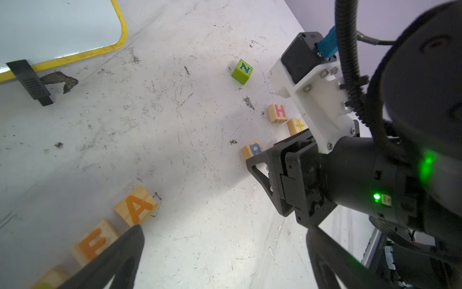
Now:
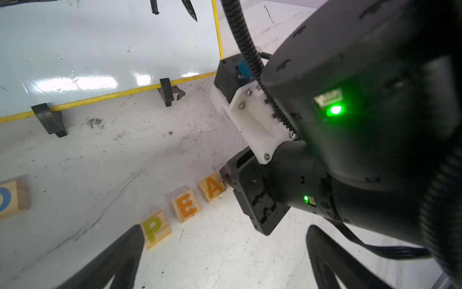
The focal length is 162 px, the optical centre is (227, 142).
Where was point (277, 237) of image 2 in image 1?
[233, 237]
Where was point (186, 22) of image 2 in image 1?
out of view
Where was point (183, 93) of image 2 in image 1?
[75, 81]
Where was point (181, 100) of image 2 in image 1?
[73, 91]
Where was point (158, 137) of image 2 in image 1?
[37, 155]
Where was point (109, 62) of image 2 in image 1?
out of view
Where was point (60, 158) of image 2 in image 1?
out of view
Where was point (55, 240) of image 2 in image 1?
out of view
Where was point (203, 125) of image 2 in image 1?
[115, 123]
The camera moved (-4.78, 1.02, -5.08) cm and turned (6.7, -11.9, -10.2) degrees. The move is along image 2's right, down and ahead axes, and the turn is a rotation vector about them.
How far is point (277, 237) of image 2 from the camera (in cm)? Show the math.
Match in image 1: (233, 237)
Lens distortion: small, but non-square pixels can throw off triangulation
Estimated depth: about 24.1 cm
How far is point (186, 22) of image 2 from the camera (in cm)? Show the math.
Match in image 1: out of view, so can't triangulate
Estimated depth: about 23.7 cm
